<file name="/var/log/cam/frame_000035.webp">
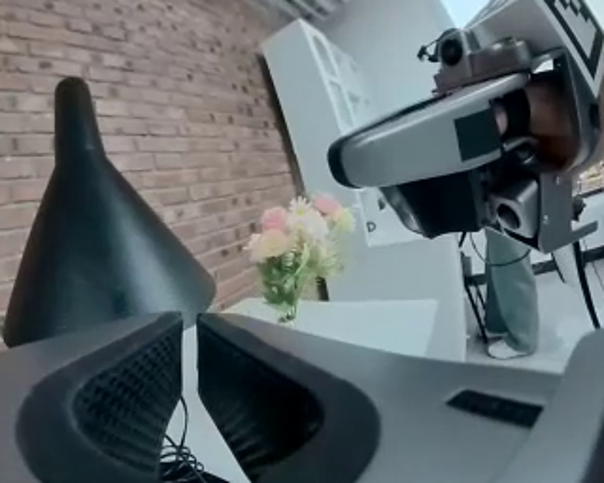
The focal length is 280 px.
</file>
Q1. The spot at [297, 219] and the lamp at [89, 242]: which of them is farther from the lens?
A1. the spot at [297, 219]

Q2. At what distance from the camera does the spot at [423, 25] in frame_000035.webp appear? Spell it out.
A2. two hundred four centimetres

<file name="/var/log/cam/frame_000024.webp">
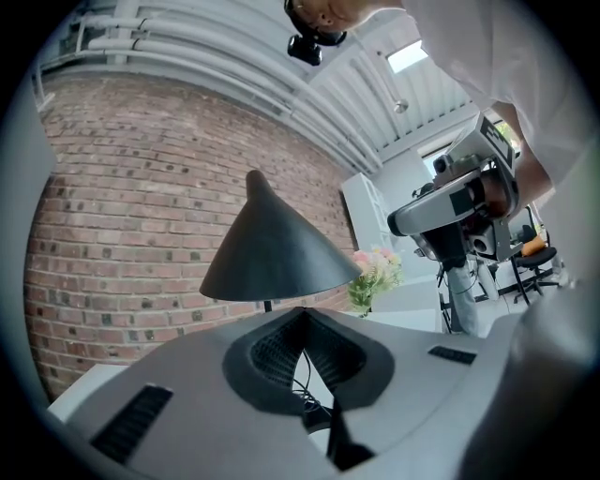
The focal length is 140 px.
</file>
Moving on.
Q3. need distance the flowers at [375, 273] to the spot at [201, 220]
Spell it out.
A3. seventy centimetres

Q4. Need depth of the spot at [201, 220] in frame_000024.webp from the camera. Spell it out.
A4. fifty-seven centimetres

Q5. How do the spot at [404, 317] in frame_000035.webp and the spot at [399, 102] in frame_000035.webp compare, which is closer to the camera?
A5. the spot at [404, 317] in frame_000035.webp

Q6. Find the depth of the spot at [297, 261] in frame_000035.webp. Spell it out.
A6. forty-one centimetres

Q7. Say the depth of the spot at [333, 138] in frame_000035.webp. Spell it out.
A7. one hundred thirty-two centimetres

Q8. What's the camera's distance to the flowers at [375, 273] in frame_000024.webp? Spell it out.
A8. thirty-one centimetres

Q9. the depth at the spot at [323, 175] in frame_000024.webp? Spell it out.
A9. one hundred seventy-one centimetres

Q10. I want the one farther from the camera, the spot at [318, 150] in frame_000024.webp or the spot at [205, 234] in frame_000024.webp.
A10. the spot at [318, 150] in frame_000024.webp

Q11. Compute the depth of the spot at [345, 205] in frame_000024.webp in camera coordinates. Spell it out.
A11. one hundred eighty centimetres

